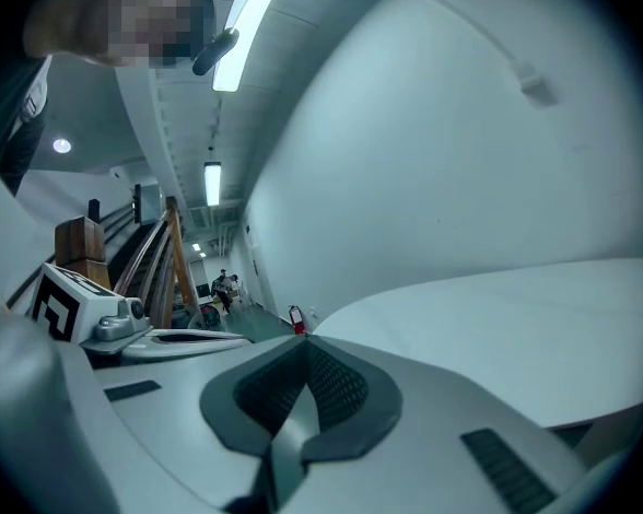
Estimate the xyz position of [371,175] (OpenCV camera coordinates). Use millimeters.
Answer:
(247, -400, 753)

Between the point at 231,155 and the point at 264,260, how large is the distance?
1.702 m

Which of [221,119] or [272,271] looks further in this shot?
[272,271]

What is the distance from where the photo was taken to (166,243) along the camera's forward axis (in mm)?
1534

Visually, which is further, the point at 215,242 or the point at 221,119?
the point at 215,242

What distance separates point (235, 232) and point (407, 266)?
455.2cm

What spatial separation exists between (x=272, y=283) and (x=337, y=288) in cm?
164.6

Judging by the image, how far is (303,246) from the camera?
1481 millimetres

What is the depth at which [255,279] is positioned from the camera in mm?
3836

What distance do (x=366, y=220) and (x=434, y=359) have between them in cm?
73.1

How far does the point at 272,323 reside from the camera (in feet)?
9.242

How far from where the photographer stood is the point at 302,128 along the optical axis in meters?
1.078

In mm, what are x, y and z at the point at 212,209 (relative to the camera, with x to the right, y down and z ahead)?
(-2233, -989, 2942)

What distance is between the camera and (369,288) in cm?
95.3

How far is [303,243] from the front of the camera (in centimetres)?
146.6

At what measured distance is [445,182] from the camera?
49.7 centimetres

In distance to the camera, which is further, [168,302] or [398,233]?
[168,302]
